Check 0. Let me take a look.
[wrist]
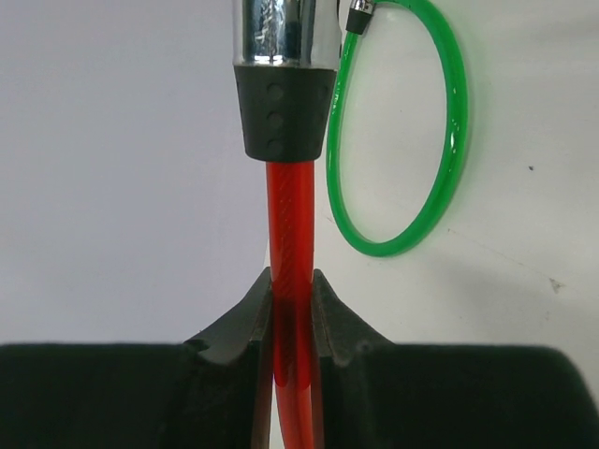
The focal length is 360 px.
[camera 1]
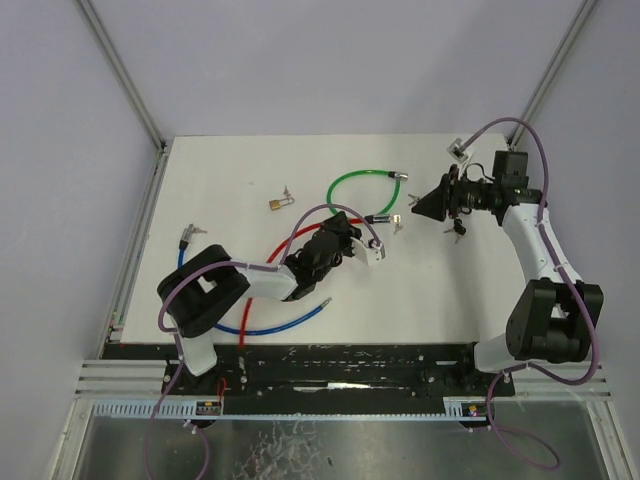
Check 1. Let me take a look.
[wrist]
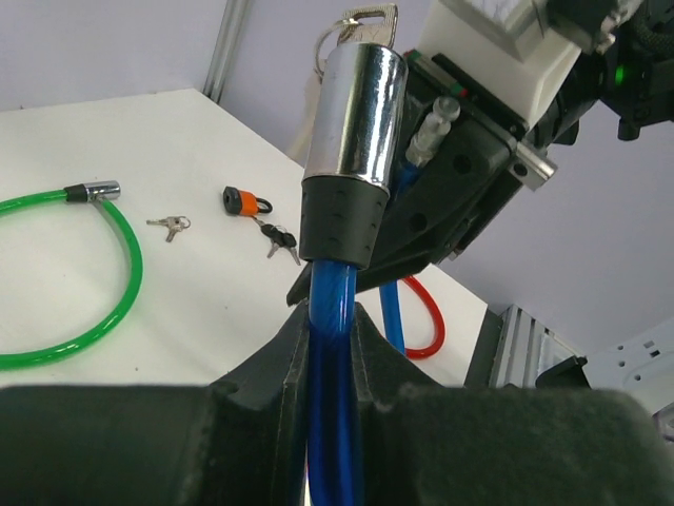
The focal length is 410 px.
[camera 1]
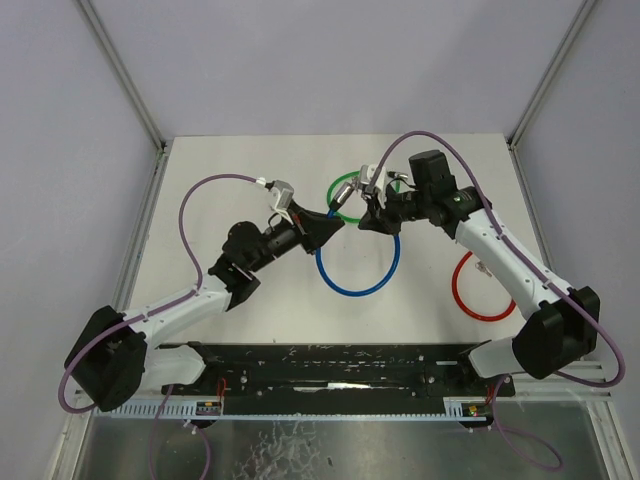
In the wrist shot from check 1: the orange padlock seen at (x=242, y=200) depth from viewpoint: 59 centimetres
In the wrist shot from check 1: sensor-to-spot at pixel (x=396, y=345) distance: 28 centimetres
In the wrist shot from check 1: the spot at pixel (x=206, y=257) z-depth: 51 centimetres
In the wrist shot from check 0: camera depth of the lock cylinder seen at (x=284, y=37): 8 centimetres
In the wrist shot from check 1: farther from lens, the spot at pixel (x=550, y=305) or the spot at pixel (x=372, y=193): The spot at pixel (x=550, y=305)
